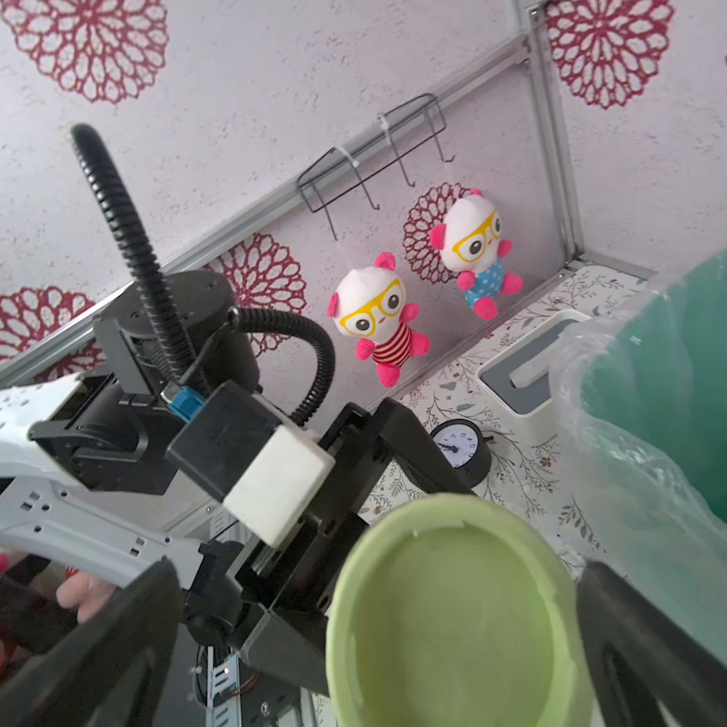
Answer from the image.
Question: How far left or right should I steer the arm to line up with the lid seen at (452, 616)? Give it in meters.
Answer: right by 0.021

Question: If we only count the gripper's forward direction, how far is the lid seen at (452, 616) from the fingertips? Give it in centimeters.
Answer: 1.2

